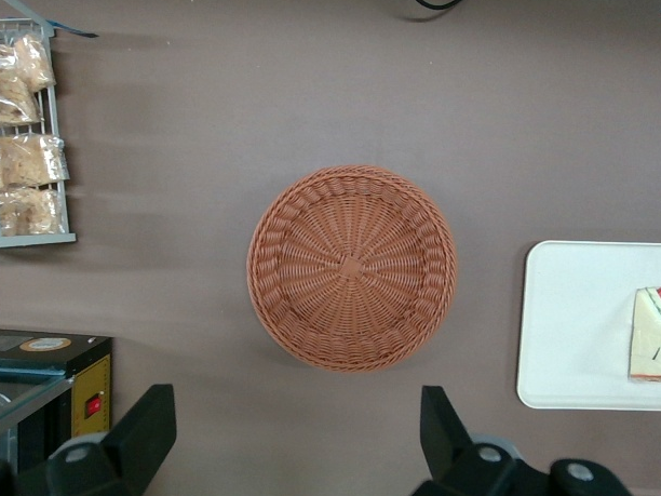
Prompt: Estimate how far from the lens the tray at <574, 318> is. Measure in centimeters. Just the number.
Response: 64.6

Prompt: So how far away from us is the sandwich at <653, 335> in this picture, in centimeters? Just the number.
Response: 64.7

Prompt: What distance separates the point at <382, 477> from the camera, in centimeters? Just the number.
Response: 66.9

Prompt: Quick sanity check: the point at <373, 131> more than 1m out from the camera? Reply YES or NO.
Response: NO

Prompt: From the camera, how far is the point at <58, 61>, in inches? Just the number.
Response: 24.6

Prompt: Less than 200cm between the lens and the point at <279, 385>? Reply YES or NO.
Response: YES

